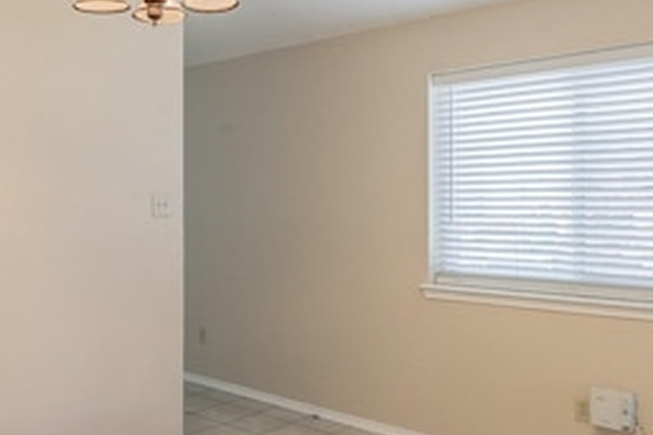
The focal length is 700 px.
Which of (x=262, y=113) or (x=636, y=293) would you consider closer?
(x=636, y=293)

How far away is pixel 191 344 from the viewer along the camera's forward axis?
5328 mm

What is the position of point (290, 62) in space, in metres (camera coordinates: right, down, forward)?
(-0.26, -1.02, 4.60)

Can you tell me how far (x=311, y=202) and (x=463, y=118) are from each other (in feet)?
3.66

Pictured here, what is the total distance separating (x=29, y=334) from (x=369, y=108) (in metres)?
2.34

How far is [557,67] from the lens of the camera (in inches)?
141

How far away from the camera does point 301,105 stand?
4.55 meters

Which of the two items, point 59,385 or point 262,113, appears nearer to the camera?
point 59,385

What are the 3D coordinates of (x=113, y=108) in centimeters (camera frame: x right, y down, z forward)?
(-101, -51, 317)

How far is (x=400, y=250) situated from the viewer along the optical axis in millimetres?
4123

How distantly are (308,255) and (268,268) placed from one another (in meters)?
0.38

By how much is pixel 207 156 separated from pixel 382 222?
5.39 ft

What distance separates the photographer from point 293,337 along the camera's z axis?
4634 millimetres

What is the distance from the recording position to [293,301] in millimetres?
4631

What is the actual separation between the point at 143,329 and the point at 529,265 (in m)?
2.00

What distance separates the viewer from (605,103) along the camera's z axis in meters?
3.48

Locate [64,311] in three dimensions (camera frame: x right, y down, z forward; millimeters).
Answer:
(-1176, 418, 2991)

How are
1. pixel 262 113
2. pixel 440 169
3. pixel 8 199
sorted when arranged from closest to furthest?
pixel 8 199 < pixel 440 169 < pixel 262 113

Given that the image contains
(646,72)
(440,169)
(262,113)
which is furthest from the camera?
(262,113)

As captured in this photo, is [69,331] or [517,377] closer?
[69,331]

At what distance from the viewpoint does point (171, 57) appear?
342cm

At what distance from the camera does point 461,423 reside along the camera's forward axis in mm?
3892

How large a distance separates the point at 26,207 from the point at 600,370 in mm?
2718
